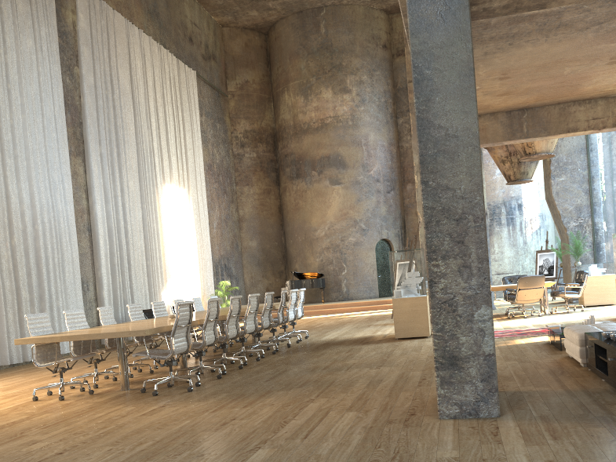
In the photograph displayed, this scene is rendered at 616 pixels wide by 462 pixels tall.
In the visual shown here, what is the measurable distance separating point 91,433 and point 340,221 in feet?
70.5

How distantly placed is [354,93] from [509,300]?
14384 millimetres

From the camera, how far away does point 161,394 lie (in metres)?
7.53

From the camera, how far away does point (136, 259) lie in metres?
18.2

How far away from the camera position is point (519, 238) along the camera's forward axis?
25546mm

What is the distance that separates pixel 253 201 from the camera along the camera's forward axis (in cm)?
2815

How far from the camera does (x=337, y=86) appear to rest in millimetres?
27142

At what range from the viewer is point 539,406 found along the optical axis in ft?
17.2

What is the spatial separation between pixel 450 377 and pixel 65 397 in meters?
4.98

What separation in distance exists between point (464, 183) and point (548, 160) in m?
14.8

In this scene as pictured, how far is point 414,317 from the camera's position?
11821 mm

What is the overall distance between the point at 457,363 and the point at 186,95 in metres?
19.6

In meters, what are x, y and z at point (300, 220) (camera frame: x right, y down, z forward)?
(-0.28, -0.38, 27.53)

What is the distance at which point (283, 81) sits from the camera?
28206mm

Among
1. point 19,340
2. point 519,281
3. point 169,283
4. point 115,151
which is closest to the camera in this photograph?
point 19,340

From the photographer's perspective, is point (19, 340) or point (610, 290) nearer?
point (19, 340)

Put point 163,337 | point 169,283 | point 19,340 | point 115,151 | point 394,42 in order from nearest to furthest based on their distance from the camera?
point 19,340, point 163,337, point 115,151, point 169,283, point 394,42

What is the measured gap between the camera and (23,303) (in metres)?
13.2

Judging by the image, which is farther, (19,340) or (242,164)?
(242,164)

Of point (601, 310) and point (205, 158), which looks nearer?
point (601, 310)

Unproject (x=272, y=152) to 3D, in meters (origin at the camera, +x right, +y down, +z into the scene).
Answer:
(-1.47, -3.20, 29.10)

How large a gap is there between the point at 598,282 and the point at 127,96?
12834 mm

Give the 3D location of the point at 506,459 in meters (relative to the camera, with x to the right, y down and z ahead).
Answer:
(1.14, 1.30, 3.84)
